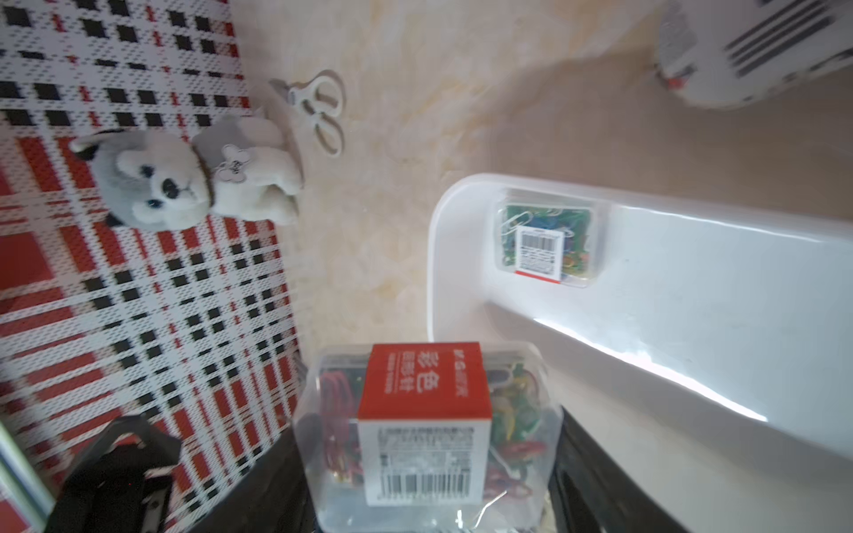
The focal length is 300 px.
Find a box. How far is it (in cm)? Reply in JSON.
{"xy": [440, 458], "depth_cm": 7.0}
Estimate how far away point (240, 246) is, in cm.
62.4
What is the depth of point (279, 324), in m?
0.721
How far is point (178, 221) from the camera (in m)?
0.394
